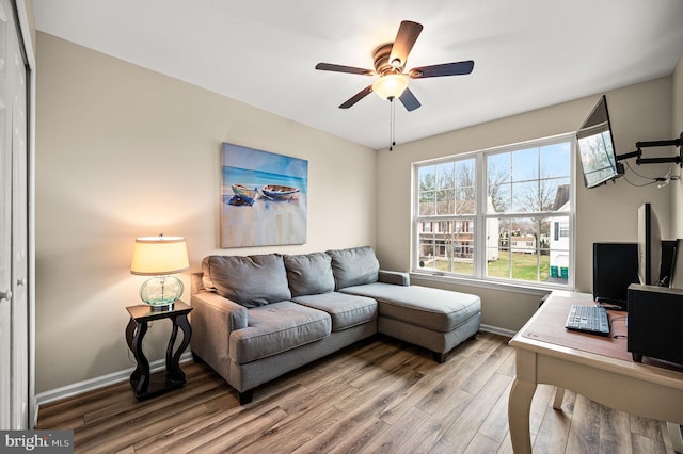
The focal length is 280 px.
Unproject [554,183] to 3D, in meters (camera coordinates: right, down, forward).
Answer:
(2.24, -0.45, 2.97)

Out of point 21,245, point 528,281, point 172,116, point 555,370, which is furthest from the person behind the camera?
point 528,281

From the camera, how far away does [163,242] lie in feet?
6.64

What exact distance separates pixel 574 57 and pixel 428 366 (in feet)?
8.85

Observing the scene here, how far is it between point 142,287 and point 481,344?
10.3 ft

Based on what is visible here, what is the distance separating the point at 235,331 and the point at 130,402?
33.1 inches

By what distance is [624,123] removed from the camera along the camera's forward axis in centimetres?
250

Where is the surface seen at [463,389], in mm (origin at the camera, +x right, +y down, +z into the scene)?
(921, 1226, 2127)

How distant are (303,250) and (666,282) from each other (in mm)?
2930

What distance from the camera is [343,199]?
156 inches

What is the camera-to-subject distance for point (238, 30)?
72.9 inches

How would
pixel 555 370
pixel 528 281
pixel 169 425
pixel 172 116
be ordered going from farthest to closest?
pixel 528 281 → pixel 172 116 → pixel 169 425 → pixel 555 370

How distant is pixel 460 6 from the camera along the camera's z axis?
163cm

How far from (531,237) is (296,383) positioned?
2841 millimetres

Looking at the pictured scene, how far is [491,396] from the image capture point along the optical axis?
6.65 ft

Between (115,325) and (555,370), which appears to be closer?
(555,370)

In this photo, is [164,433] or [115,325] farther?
[115,325]

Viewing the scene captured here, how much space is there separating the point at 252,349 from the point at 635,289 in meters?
1.95

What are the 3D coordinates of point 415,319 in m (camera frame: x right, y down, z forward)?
(0.70, 0.87, 2.66)

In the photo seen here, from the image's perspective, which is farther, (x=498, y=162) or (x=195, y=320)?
(x=498, y=162)

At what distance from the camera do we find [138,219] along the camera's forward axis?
2266 mm

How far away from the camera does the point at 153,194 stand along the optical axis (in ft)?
7.70

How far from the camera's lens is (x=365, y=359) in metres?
2.60
